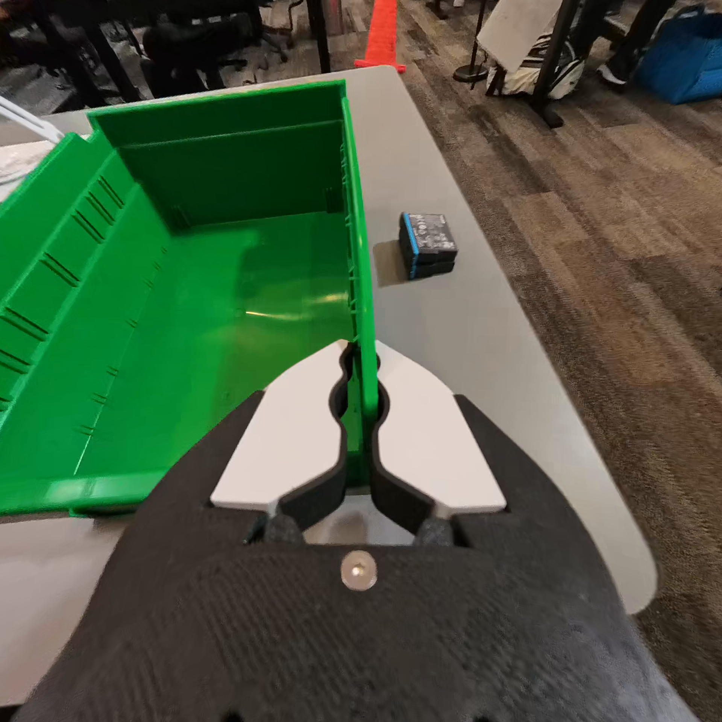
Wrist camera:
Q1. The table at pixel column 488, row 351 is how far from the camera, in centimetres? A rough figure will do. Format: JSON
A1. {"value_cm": 22}

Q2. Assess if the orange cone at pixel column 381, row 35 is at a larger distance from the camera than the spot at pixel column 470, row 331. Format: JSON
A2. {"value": true}

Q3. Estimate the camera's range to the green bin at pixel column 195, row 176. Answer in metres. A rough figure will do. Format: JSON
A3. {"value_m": 0.28}

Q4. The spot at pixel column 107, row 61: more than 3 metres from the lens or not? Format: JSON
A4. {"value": false}

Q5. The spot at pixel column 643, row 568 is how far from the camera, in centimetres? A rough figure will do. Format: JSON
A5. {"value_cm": 15}

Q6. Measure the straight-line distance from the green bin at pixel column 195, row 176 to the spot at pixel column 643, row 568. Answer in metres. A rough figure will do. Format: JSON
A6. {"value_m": 0.42}

